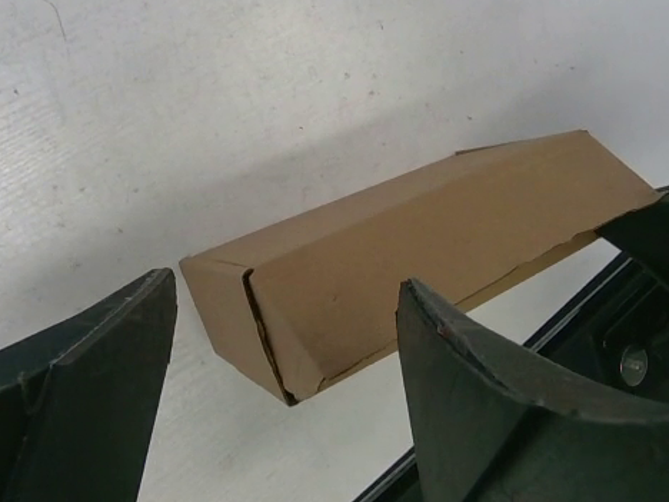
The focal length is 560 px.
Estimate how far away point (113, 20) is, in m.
0.255
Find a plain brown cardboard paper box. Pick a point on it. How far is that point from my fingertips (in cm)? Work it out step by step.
Where the fingertips would meet: pixel (283, 287), depth: about 14.9 cm
Plain brown cardboard paper box: pixel (295, 298), depth: about 18.0 cm
Ahead = object depth - fingertip depth = 18.0 - 14.9 = 3.1 cm
Right of the fingertips: about 0.3 cm
Down from the fingertips: about 0.7 cm
Total distance = sqrt(ahead^2 + right^2 + down^2) = sqrt(3.1^2 + 0.3^2 + 0.7^2) = 3.2 cm
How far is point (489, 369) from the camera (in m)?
0.084
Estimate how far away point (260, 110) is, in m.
0.285
